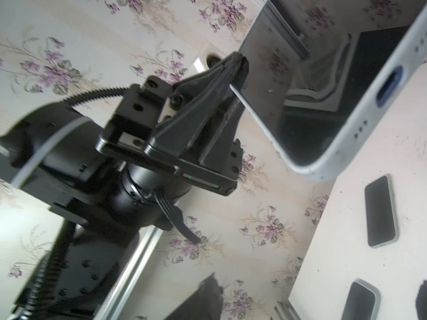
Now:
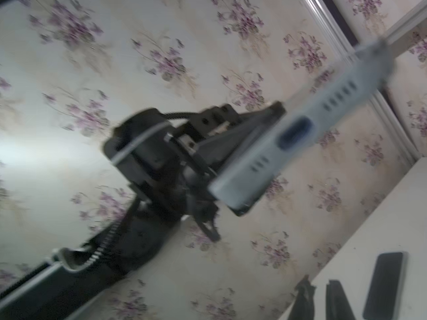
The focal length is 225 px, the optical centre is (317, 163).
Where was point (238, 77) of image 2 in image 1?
[153, 62]
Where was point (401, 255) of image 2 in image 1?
[385, 178]
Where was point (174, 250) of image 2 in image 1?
[162, 272]
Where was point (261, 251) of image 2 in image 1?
[254, 234]
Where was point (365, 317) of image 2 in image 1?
[370, 244]
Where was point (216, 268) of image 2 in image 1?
[215, 269]
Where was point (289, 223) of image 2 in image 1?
[272, 195]
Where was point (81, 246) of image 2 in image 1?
moved
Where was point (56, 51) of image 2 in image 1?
out of view
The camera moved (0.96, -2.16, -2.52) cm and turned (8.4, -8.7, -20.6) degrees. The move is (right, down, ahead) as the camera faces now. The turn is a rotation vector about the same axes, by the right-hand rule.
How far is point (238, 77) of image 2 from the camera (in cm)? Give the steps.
Same point in image 1: (153, 62)
Lens distortion: small, but non-square pixels can throw off triangulation
Depth ~ 64.6 cm
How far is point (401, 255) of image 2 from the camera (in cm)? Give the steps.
Same point in image 1: (385, 178)
Lens distortion: small, but non-square pixels can throw off triangulation
Depth ~ 50.7 cm
